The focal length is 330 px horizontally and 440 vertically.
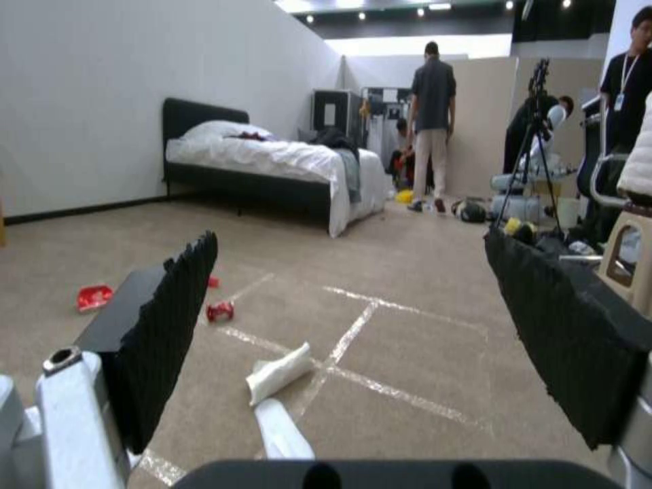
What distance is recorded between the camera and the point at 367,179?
3.399 metres

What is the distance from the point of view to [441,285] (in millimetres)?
1981

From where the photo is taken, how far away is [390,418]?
975 mm

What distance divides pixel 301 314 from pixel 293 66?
4.980m

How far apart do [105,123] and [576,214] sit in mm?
5132

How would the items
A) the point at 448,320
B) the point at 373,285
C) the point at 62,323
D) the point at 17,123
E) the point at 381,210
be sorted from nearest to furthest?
1. the point at 62,323
2. the point at 448,320
3. the point at 373,285
4. the point at 17,123
5. the point at 381,210

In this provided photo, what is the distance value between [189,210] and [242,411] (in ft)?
8.746

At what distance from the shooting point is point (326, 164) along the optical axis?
9.222 ft

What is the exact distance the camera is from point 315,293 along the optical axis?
1.750m

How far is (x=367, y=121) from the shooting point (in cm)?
611.6

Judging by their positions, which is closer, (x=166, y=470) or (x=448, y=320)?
(x=166, y=470)

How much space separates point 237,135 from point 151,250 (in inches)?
65.78

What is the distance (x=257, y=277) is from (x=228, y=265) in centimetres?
25.5

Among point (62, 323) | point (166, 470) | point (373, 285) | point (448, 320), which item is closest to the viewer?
point (166, 470)

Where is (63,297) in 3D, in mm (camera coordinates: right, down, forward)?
(-1195, 191, 1491)

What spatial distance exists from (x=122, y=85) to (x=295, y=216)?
1855 millimetres

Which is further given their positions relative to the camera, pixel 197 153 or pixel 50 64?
pixel 197 153

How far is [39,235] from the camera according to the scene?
7.425 feet

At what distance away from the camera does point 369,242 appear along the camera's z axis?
8.906 ft

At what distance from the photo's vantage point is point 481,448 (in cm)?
89.4

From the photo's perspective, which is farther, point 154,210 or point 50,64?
point 154,210

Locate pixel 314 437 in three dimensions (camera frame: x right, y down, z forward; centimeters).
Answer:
(-3.2, 39.6, 89.0)

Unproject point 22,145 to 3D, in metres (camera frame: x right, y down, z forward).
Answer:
(-2.243, -0.530, 2.429)
